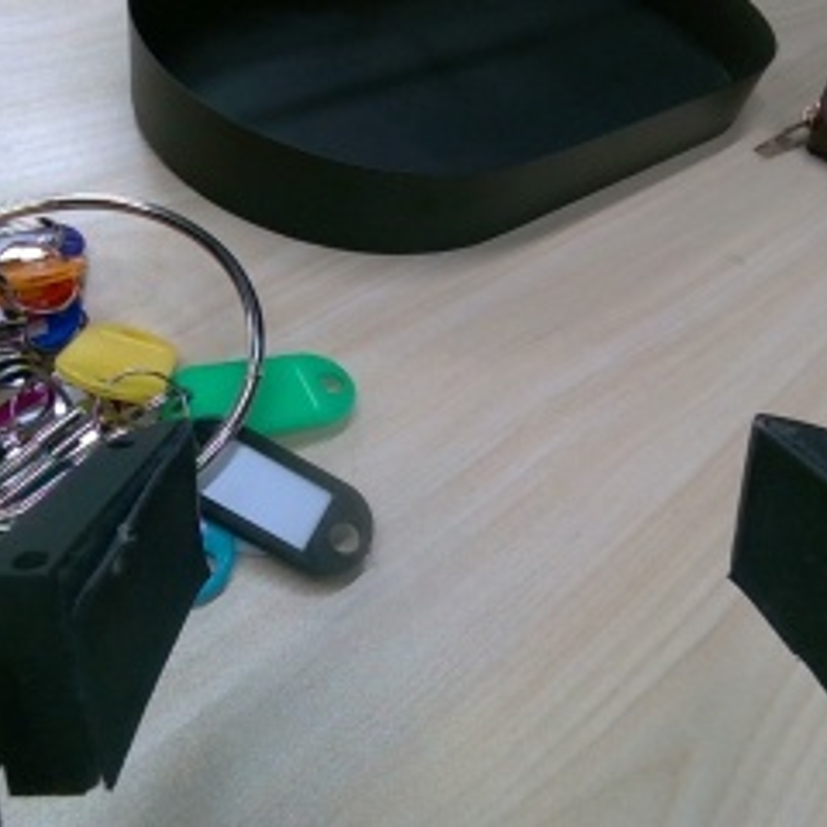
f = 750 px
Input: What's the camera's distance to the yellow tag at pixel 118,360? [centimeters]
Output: About 16.7 centimeters
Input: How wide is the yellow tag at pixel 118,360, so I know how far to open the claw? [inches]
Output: About 0.9 inches
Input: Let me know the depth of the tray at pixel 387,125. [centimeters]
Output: About 26.8 centimeters
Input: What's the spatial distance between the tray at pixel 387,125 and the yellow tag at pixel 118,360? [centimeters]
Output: About 14.9 centimeters
